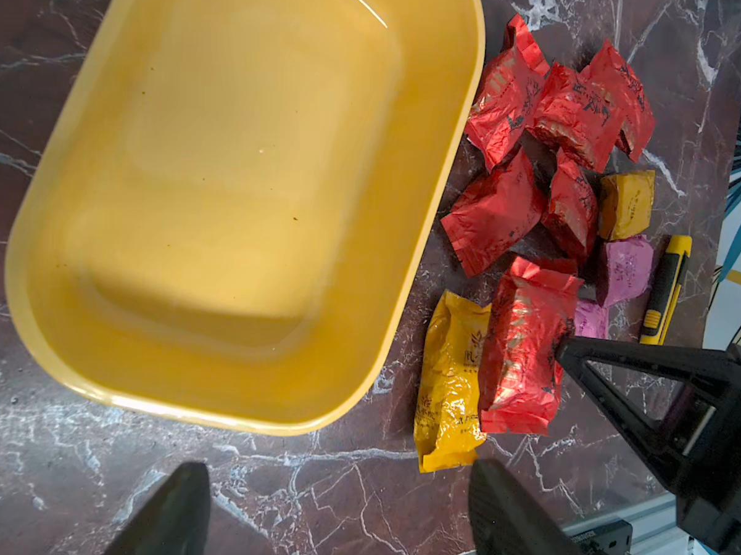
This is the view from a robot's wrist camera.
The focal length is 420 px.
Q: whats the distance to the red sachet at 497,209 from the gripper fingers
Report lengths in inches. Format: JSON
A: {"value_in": 10.0}
